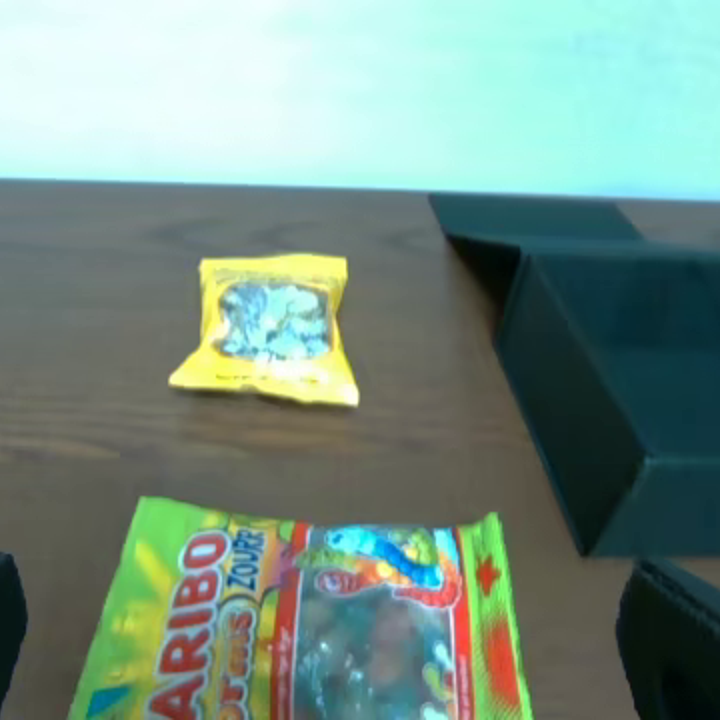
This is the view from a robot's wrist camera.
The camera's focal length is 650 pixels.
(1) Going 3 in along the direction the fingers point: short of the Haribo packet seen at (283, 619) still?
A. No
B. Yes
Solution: B
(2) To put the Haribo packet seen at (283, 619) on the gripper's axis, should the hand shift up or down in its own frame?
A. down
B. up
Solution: A
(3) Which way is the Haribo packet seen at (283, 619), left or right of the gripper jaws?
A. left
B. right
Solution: A
